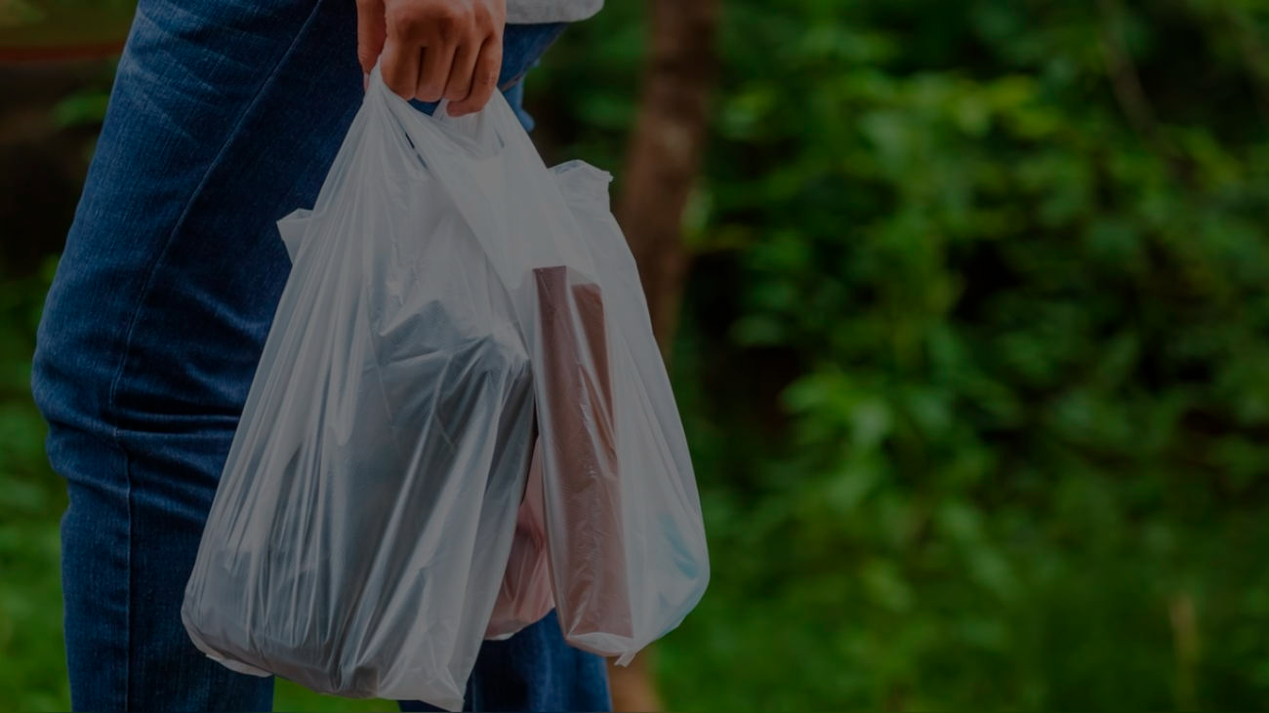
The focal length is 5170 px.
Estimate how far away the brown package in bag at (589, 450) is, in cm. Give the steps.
Endpoints: (561, 265), (592, 633)
Actual size ~ 21.3 cm
Size in pixels = sqrt((592 - 561)**2 + (633 - 265)**2) = 369 px
Distance = focal length * actual size / size in pixels = 5170 * 21.3 / 369 = 298.4 cm
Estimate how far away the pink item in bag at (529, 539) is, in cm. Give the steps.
Endpoints: (538, 445), (486, 639)
Actual size ~ 11.9 cm
Size in pixels = sqrt((538 - 486)**2 + (639 - 445)**2) = 201 px
Distance = focal length * actual size / size in pixels = 5170 * 11.9 / 201 = 306.1 cm
